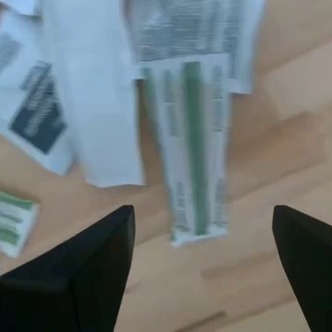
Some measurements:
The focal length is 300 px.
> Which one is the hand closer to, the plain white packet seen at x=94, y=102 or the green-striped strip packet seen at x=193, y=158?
the green-striped strip packet
